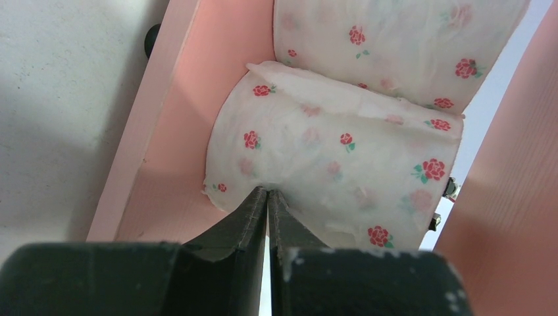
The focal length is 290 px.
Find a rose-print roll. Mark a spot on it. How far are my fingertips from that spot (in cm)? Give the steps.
Where the fingertips would meet: pixel (267, 194), depth ≈ 14.9 cm
Rose-print roll: pixel (355, 158), depth ≈ 12.9 cm
Forward = object depth - fingertip depth = 12.9 - 14.9 = -2.0 cm
Right of the fingertips ≈ 4.1 cm
Down from the fingertips ≈ -1.8 cm
Total distance = sqrt(forward^2 + right^2 + down^2) = sqrt((-2.0)^2 + 4.1^2 + (-1.8)^2) = 4.9 cm
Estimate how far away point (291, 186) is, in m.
0.14
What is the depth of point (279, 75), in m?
0.15
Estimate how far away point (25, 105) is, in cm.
10.0
